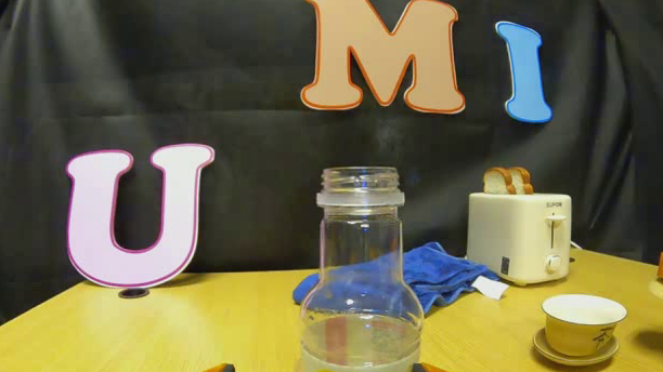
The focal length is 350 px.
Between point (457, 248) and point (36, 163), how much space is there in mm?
981

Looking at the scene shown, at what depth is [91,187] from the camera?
1.946 ft

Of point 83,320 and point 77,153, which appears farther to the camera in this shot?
point 77,153

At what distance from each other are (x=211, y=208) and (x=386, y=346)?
2.021 ft

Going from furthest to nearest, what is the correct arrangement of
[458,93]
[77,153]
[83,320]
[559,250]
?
1. [458,93]
2. [77,153]
3. [559,250]
4. [83,320]

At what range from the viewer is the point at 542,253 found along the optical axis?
1.682 feet

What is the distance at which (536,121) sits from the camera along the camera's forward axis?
77.7 centimetres

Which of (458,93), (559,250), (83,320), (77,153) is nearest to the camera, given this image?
(83,320)

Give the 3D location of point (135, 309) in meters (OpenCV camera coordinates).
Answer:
(-0.305, 0.210, 0.444)

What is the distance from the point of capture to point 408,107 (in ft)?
2.36

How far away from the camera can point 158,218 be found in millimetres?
650

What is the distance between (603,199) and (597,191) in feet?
0.13

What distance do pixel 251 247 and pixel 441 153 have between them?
1.569 ft

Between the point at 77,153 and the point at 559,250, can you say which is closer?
the point at 559,250

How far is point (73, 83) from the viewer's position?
584mm

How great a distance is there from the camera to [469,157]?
2.526ft

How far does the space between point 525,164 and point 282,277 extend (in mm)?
661

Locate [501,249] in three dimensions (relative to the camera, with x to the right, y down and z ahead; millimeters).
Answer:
(326, 131, 600)

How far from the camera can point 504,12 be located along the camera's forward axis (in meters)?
0.75

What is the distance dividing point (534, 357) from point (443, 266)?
0.32m

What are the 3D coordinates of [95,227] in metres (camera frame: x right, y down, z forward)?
(-0.468, 0.081, 0.572)

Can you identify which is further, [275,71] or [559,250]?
[275,71]

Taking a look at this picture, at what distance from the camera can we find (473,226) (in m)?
0.71
